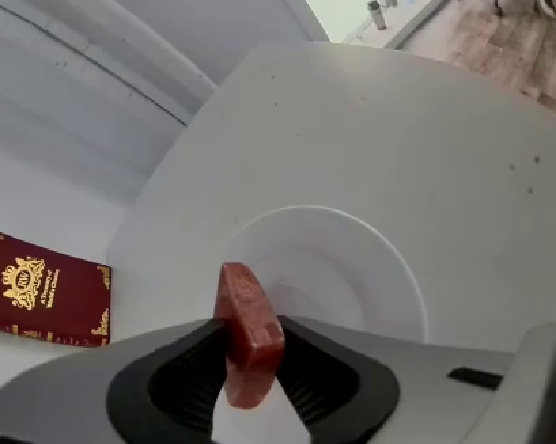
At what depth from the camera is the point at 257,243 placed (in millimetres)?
149

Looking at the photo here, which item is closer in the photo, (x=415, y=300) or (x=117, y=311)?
(x=415, y=300)

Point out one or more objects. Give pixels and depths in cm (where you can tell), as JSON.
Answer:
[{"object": "dark red book", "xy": [34, 288]}, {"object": "white plate", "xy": [350, 269], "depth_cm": 11.1}]

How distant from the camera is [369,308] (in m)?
0.100

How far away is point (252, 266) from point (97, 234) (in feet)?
1.718

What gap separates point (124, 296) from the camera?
271mm

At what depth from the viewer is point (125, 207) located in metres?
0.571

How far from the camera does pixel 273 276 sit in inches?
5.45

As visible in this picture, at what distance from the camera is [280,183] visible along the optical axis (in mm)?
164

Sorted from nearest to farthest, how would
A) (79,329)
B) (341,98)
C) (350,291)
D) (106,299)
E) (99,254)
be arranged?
(350,291) → (341,98) → (79,329) → (106,299) → (99,254)

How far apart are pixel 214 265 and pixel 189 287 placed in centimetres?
4.0

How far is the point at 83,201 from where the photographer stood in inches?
17.01

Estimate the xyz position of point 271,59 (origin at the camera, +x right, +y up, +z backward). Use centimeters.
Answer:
(-0.2, 24.3, -25.5)

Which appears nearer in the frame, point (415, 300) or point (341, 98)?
point (415, 300)

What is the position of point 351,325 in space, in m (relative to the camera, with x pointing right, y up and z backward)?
(0.040, -0.055, -0.103)

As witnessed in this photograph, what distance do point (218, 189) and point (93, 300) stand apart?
333 millimetres

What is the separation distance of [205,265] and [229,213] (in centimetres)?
5.4

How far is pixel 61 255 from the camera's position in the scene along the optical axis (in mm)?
265
